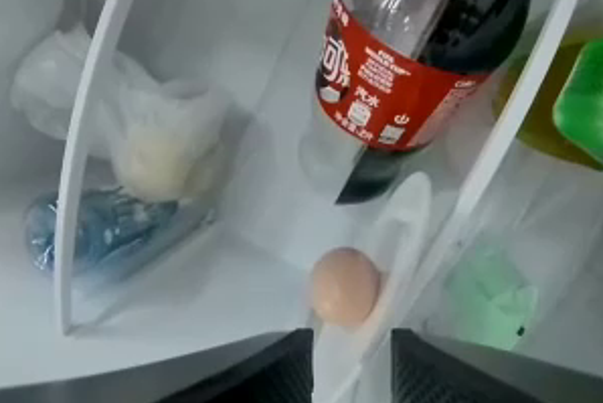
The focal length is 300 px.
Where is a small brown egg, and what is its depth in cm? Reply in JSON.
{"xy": [342, 284], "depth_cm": 15.7}
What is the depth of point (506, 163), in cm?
37.1
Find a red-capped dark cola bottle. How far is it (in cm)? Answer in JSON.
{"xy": [417, 63], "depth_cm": 13.7}
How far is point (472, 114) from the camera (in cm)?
34.0
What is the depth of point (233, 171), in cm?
42.4
